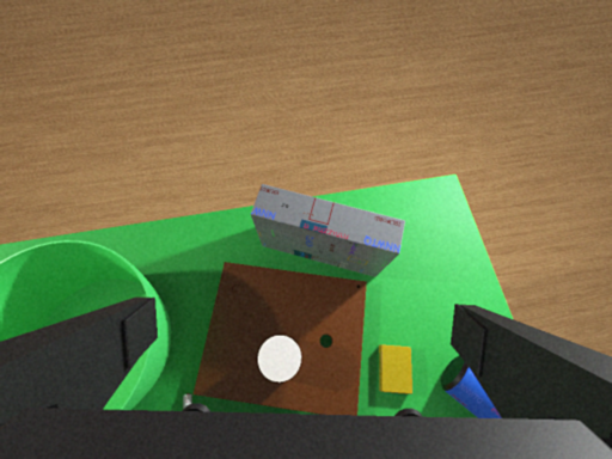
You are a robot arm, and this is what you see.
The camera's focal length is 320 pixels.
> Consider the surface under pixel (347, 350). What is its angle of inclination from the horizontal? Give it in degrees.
~0 degrees
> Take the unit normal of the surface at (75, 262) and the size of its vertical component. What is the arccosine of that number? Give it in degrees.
~78 degrees
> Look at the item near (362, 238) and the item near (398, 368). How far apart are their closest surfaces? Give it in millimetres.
~95 mm
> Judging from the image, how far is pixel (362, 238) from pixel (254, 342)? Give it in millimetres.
~205 mm
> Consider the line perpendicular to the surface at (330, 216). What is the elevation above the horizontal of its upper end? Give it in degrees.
~90 degrees
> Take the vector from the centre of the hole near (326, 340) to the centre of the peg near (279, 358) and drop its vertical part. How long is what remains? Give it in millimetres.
~63 mm
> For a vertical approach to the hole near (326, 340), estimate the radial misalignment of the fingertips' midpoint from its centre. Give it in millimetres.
~33 mm
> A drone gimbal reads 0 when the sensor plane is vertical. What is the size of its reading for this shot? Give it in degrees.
~69 degrees
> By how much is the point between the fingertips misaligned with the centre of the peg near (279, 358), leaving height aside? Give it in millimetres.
~33 mm
